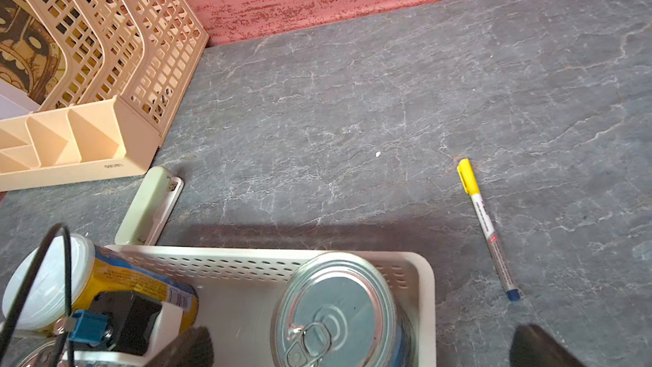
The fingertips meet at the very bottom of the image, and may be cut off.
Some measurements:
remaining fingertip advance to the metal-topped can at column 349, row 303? 9.2 centimeters.
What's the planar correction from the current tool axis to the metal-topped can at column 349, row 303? Left: 0.5 centimeters / down: 8.8 centimeters.
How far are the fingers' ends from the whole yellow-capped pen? 25.9 centimeters.
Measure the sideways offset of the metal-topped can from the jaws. Left: 0.5 centimeters.
